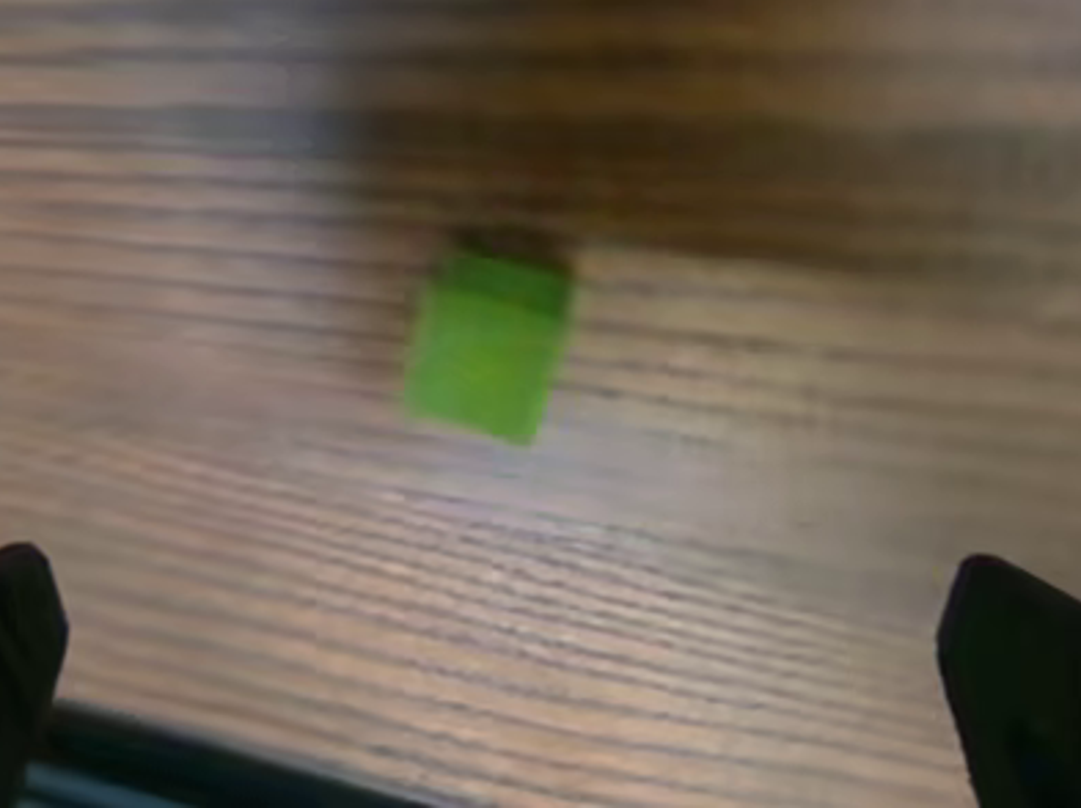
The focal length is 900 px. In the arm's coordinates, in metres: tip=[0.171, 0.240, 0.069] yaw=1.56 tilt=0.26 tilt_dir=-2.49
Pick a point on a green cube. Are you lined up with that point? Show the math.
Green cube: pixel (488, 344)
Going straight down, the gripper lands at: (553, 395)
Error right in the image ~ -0.011 m
Error up in the image ~ 0.009 m
Image right, in the arm's axes = (cos(yaw), sin(yaw)) = (cos(1.56), sin(1.56)) = (0.011, 1.000)
Image up, in the arm's axes = (-sin(yaw), cos(yaw)) = (-1.000, 0.011)
Move = error right * image right + error up * image up = -0.011 * (0.011, 1.000) + 0.009 * (-1.000, 0.011) = (-0.009, -0.011) m
Goal = tip + move = (0.171, 0.240) + (-0.009, -0.011) = (0.162, 0.229) m
Distance to move = sqrt((-0.009)**2 + (-0.011)**2) = 0.014 m
Lined up (within 0.02 m)? 0.014 < 0.02, so yes
